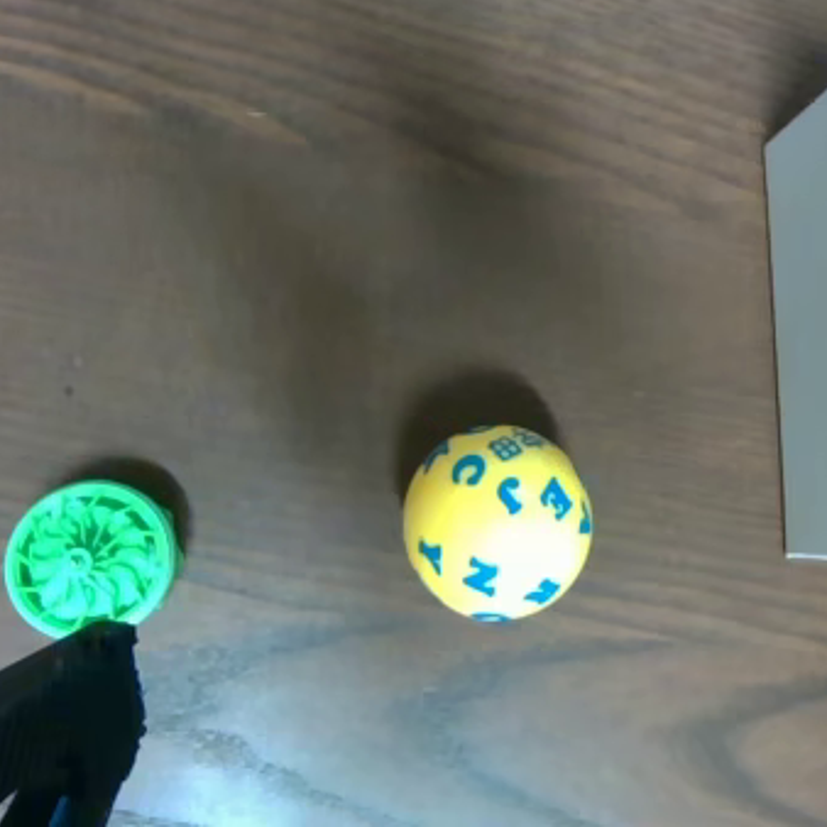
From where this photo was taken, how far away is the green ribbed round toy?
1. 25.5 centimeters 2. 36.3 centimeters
1.
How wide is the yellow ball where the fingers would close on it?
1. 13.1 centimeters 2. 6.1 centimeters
2.
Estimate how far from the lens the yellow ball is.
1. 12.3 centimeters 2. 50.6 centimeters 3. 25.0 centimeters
3.
